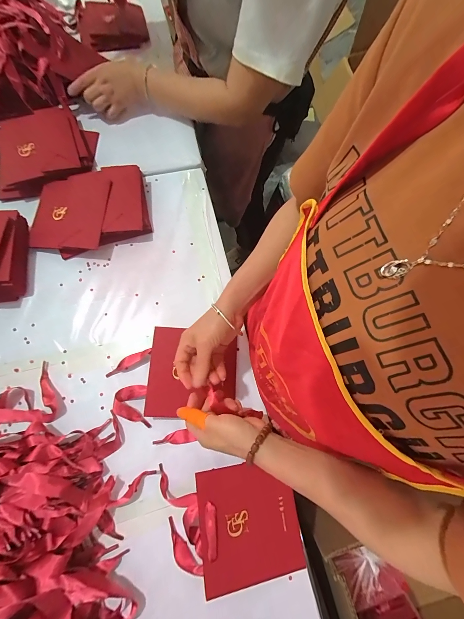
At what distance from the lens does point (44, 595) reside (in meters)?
0.302

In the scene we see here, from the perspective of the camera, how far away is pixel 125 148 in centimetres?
53.8

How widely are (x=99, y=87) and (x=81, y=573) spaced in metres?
0.801

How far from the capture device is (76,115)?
1.886 feet

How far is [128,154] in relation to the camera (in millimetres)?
534

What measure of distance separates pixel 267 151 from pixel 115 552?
0.860 metres

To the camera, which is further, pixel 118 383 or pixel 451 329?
pixel 118 383

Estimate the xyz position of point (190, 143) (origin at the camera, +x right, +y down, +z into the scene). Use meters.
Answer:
(-0.090, -0.359, 0.564)

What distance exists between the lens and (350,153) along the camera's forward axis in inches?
7.62

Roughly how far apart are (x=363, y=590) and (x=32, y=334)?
76.3 centimetres

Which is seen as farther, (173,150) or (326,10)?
(173,150)

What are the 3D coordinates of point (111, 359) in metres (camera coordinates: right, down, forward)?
(-0.201, 0.084, 0.434)

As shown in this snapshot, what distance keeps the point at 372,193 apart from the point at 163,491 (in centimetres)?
43.6

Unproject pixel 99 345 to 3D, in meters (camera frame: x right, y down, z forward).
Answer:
(-0.223, 0.060, 0.440)

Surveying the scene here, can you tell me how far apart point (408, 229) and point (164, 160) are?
541 millimetres

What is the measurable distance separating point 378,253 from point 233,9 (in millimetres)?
565

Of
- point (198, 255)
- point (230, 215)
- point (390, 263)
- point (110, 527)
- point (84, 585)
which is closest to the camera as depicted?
point (390, 263)

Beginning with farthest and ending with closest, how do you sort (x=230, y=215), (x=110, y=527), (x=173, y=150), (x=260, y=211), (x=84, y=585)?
(x=260, y=211) → (x=230, y=215) → (x=173, y=150) → (x=110, y=527) → (x=84, y=585)

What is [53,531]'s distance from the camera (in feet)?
1.111

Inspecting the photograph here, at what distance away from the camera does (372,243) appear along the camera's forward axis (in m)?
0.161

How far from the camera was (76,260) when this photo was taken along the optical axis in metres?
0.480

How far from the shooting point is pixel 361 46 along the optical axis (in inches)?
41.35

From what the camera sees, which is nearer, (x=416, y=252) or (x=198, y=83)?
(x=416, y=252)
